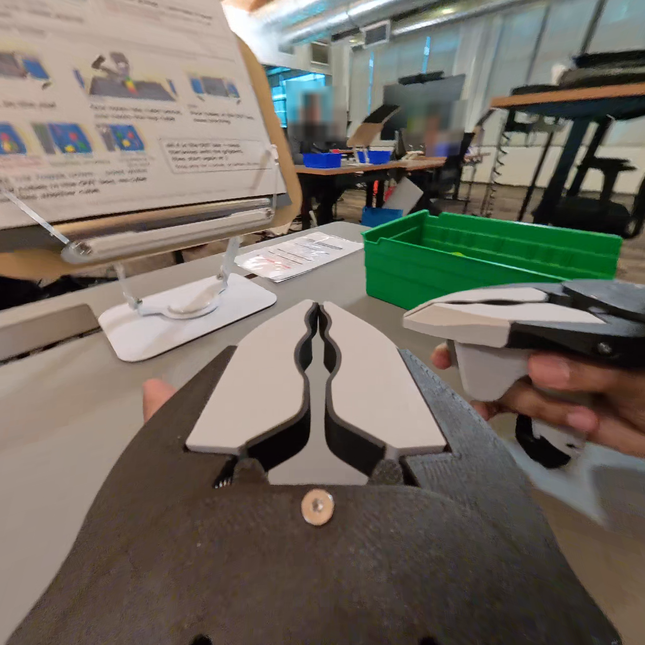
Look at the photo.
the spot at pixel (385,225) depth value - 44 centimetres.
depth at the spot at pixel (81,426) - 25 centimetres.
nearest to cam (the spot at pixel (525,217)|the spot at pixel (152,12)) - The spot at pixel (152,12).
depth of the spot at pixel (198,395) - 8 centimetres.
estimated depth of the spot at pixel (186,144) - 29 centimetres.
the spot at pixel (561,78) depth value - 119 centimetres.
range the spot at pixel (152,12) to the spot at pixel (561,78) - 171 centimetres.
